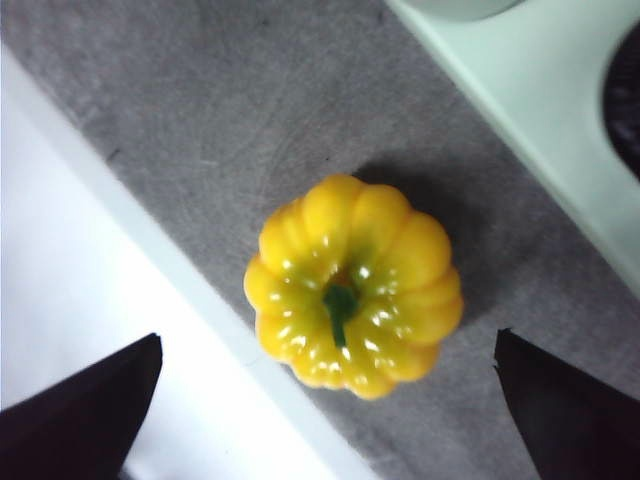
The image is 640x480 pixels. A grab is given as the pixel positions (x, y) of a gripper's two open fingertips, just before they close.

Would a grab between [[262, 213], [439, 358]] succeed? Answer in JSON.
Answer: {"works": true}

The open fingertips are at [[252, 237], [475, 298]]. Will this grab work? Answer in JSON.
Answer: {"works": true}

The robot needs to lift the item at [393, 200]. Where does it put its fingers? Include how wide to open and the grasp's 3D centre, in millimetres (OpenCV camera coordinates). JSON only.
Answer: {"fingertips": [[261, 216], [453, 343]], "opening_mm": 90, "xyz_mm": [10, 16, 177]}

